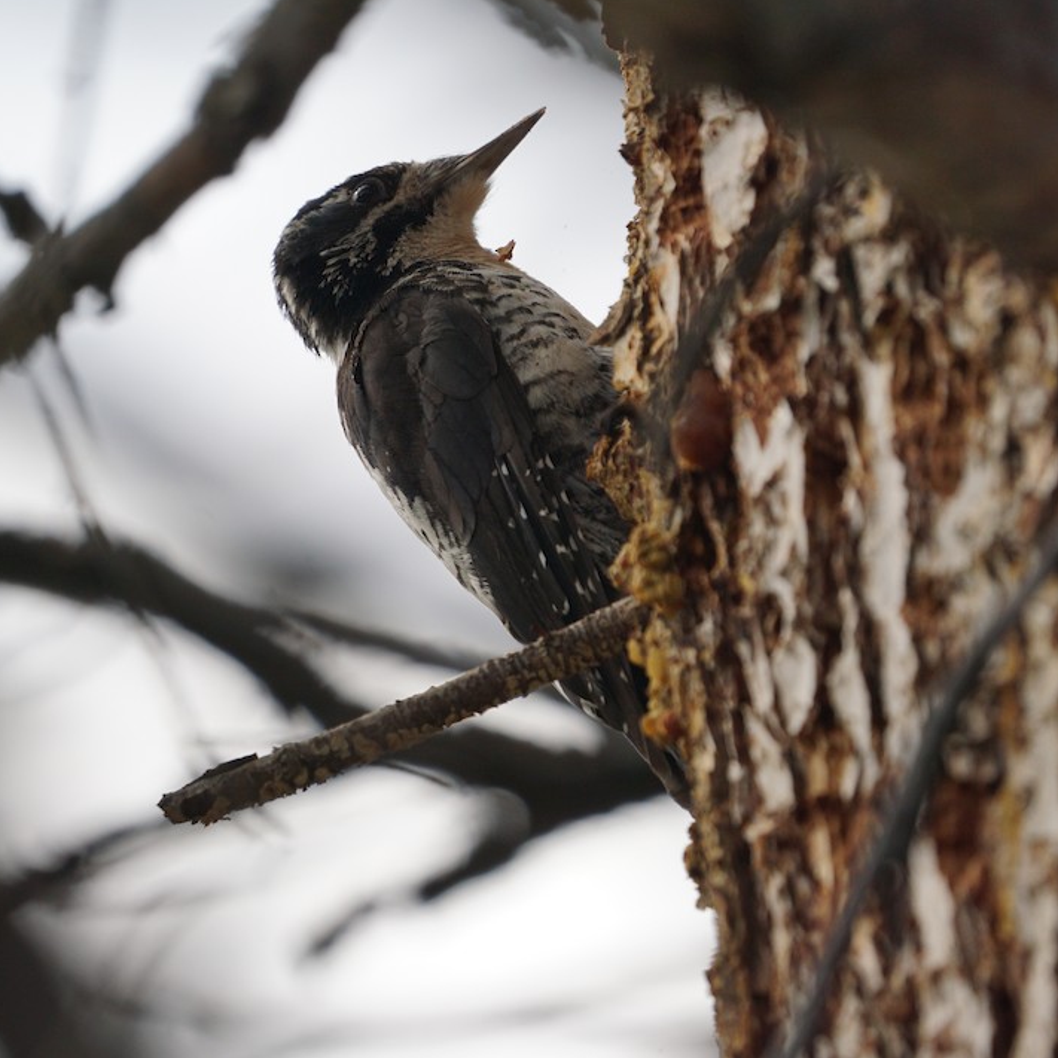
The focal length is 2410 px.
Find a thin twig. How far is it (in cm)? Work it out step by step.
Location: (401, 720)
Opposite edges: (168, 817), (643, 616)
Size in the image = sqrt((643 - 168)**2 + (817 - 616)**2) = 516 px
Actual size ~ 13.0 cm
Depth = focal length * actual size / size in the image = 2410 * 13.0 / 516 = 60.7 cm
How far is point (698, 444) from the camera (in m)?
0.55
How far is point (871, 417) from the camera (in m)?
0.52
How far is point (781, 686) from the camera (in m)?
0.53
